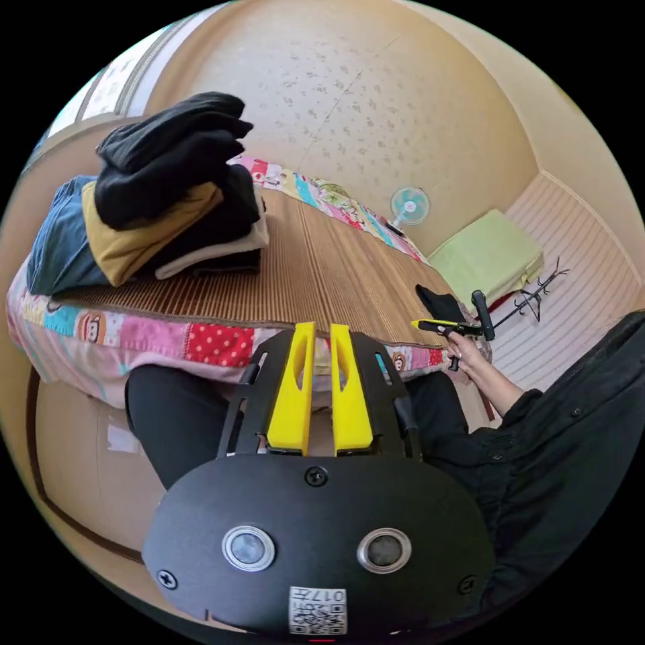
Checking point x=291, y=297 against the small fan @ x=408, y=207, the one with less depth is point x=291, y=297.
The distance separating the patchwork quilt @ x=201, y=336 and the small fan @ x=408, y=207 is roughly one hundred ninety-one centimetres.
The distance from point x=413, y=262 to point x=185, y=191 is one hundred forty-three centimetres.
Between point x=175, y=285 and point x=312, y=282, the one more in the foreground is point x=175, y=285.
